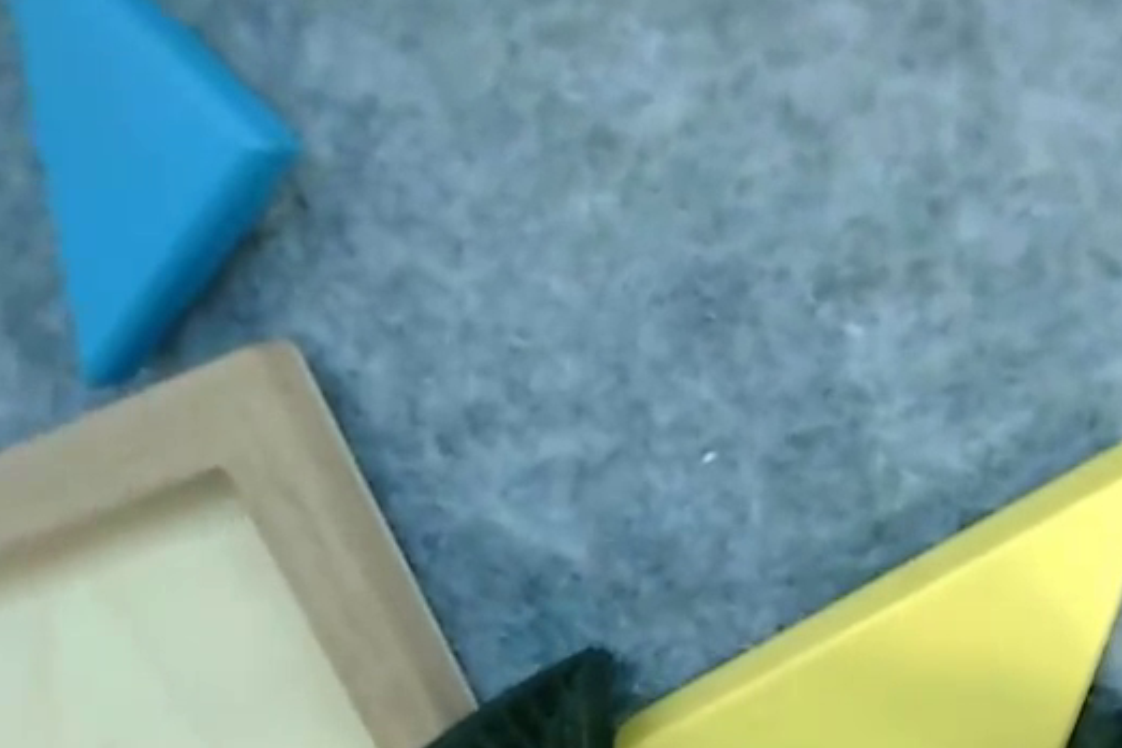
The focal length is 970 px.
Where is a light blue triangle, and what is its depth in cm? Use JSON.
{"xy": [166, 160], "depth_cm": 9.3}
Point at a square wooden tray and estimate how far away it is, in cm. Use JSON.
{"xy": [205, 654], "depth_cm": 11.9}
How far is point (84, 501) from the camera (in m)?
0.106
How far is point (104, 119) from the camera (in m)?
0.093
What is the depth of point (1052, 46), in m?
0.092
